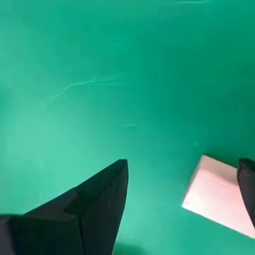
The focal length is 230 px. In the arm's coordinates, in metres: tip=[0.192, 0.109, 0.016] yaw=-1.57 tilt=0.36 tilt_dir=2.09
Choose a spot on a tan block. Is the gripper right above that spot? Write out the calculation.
Tan block: at (221, 196)
Spot straight below the gripper: (191, 142)
Error right in the image ≈ 0.021 m
Error up in the image ≈ -0.019 m
Image right, in the arm's axes = (cos(yaw), sin(yaw)) = (cos(-1.57), sin(-1.57)) = (0.001, -1.000)
Image up, in the arm's axes = (-sin(yaw), cos(yaw)) = (1.000, 0.001)
Move = error right * image right + error up * image up = 0.021 * (0.001, -1.000) + (-0.019) * (1.000, 0.001) = (-0.019, -0.021) m
New position = tip + move = (0.192, 0.109) + (-0.019, -0.021) = (0.173, 0.088) m
Distance to move = sqrt((-0.019)^2 + (-0.021)^2) = 0.028 m
Lined up (within 0.02 m)? 0.028 >= 0.02, so no
